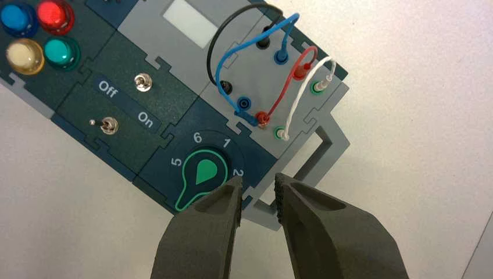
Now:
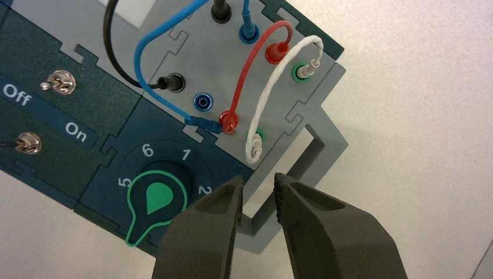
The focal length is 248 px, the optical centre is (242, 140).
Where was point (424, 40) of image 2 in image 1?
[409, 75]
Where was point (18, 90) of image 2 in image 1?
[109, 85]
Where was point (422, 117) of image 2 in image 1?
[409, 135]
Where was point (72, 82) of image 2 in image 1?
[150, 82]
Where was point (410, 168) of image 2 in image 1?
[401, 179]
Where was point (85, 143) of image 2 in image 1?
[151, 129]
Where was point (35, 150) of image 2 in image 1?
[113, 131]
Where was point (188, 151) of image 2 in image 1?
[228, 140]
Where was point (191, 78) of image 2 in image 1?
[237, 86]
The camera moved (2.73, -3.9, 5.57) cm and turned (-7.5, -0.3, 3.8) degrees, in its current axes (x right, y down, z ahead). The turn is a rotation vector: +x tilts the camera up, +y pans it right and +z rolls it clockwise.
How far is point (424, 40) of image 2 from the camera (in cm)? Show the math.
In image 1: (409, 75)
Lens distortion: small
Corrected for the turn = (409, 75) rotated by (7.5, 0.3, -3.8) degrees = (413, 27)
Disparity in y = 27 - 40 = -13 px
Pixels from centre = 27 - 140 = -113 px
Depth = (focal length * move down - pixels from centre * move ahead) / disparity = (248 * (-3.9) - (-113) * 5.57) / (-13) = (-967.2 - (-629.41)) / (-13) = -337.79 / (-13) = 26.0 cm
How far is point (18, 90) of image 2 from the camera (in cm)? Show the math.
In image 1: (109, 85)
Lens distortion: small
Corrected for the turn = (109, 85) rotated by (7.5, 0.3, -3.8) degrees = (101, 59)
Disparity in x = 101 - 18 = 83 px
Pixels from centre = 101 - 242 = -141 px
Depth = (focal length * move right - pixels from centre * move ahead) / disparity = (248 * 2.73 - (-141) * 5.57) / 83 = (677.04 - (-785.37)) / 83 = 1462.41 / 83 = 17.6 cm
